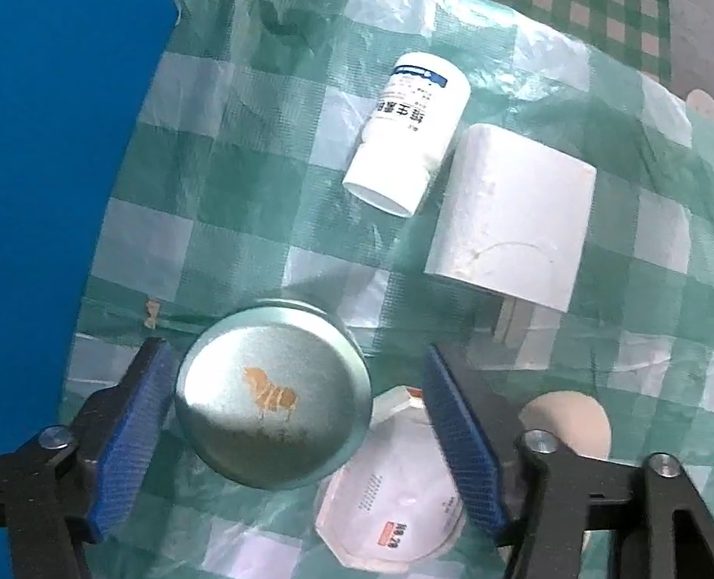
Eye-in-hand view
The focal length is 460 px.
Of the two, the spot at pixel 663,341 and the spot at pixel 83,450, the one nearest the camera is the spot at pixel 83,450.
From the viewpoint of this photo, the spot at pixel 446,58 is 6.0 in away.
Of the pair the spot at pixel 546,445 and the spot at pixel 536,107, the one farther out is the spot at pixel 536,107.
Judging by eye, the spot at pixel 568,366 is 6.5 in from the camera.
The spot at pixel 148,377 lies at roughly 3.7 in from the camera.
From the spot at pixel 568,366 to the spot at pixel 148,377 it is 5.8 in.
As the crow flies, the spot at pixel 536,107 to the spot at pixel 446,58 is 1.6 in.
